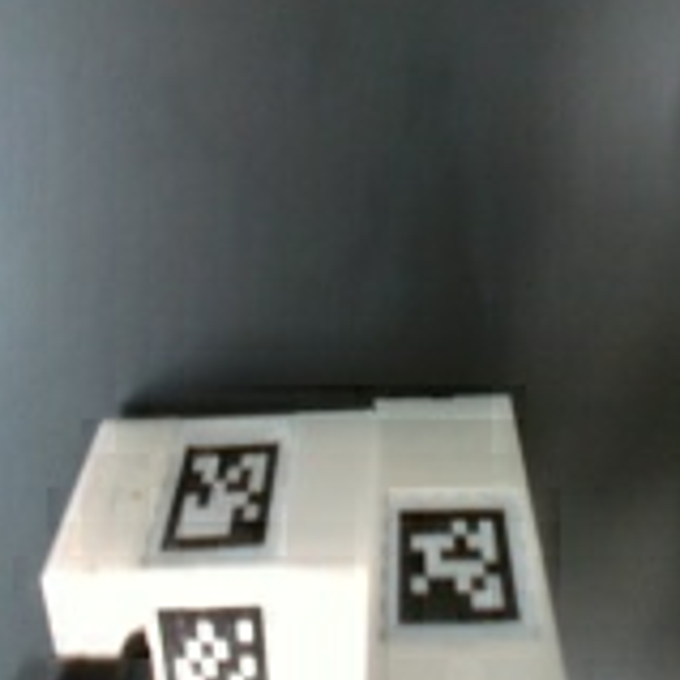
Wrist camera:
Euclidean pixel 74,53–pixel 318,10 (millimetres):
49
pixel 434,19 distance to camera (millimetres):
133
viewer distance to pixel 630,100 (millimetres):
134
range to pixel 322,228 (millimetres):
144
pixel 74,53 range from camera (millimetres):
140
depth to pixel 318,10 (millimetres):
134
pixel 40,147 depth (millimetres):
145
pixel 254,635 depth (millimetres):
128
